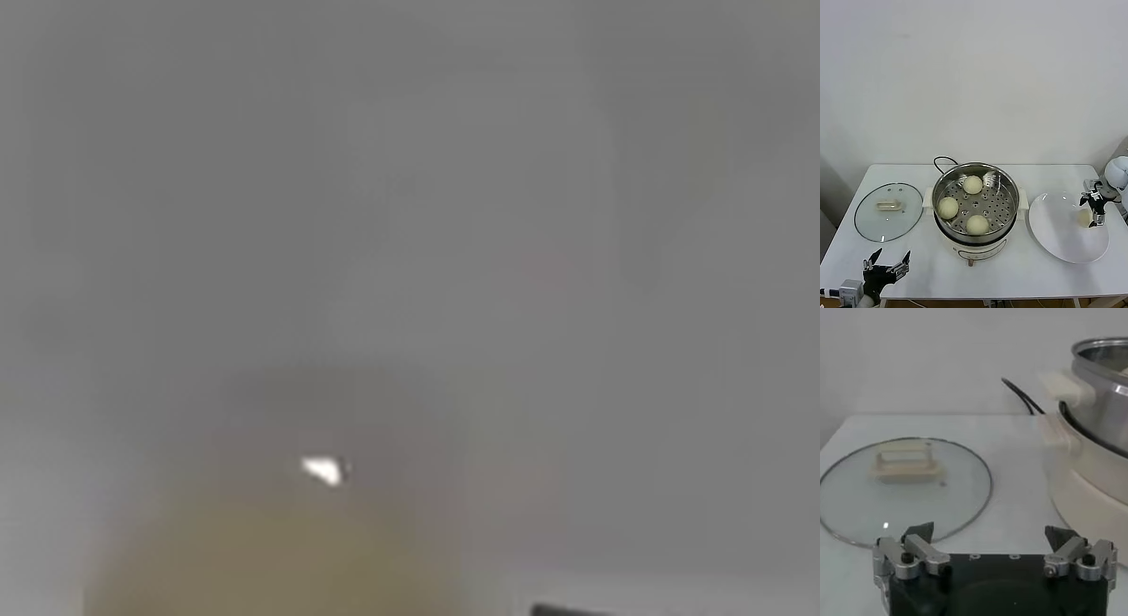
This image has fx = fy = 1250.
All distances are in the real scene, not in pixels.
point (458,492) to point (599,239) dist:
6 cm
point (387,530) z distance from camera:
24 cm
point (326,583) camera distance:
24 cm
